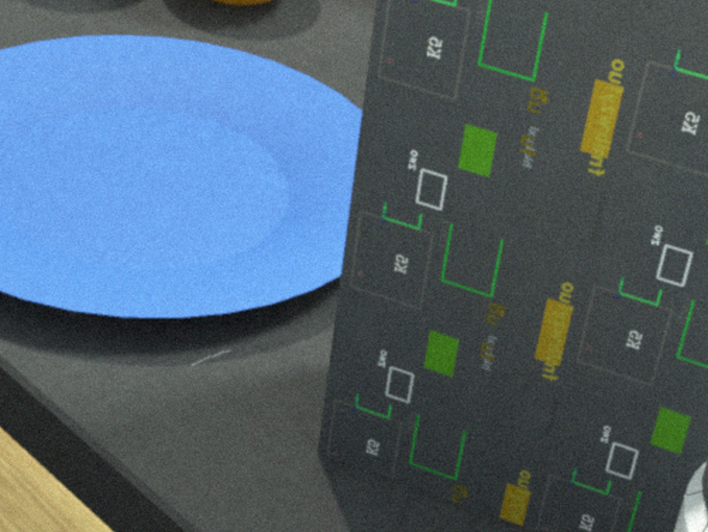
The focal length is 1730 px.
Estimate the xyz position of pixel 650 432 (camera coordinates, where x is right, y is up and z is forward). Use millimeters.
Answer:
(83, -47, 480)

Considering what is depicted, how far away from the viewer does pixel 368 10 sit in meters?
0.784

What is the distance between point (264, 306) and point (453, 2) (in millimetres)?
185

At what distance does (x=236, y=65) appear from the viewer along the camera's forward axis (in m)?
0.702

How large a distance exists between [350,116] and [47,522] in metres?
0.889

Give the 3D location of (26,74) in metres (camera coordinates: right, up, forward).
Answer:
(-0.128, 0.075, 0.680)

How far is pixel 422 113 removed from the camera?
17.95 inches

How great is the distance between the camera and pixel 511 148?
451mm

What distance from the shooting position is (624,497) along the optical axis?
0.496 meters

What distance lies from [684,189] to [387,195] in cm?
8.3

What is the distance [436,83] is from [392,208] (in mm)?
42

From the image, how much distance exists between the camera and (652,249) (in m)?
0.450

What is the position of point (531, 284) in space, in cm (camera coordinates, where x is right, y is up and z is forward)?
(4.8, -0.5, 47.0)

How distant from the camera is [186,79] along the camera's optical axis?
2.274 feet

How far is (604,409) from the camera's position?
0.482 metres

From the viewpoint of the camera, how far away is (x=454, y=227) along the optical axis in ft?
1.544
